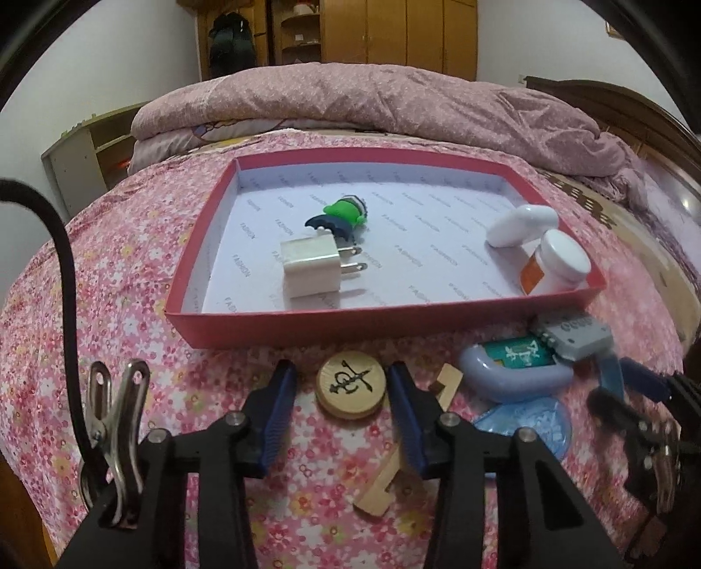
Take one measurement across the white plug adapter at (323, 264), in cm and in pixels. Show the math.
True span ≈ 3.0 cm
Endpoints: (319, 235), (328, 291)
Span in the image = √((328 - 319)² + (291 - 235)²) = 57 px
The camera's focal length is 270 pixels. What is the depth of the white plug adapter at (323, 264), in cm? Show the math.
Distance from the camera = focal length · true span / span in the image = 270 · 3.0 / 57 = 14.2 cm
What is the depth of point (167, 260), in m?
0.164
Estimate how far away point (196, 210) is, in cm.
19.6
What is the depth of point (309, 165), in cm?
22.0
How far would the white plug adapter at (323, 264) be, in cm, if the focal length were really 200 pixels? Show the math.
Distance from the camera = focal length · true span / span in the image = 200 · 3.0 / 57 = 10.5 cm
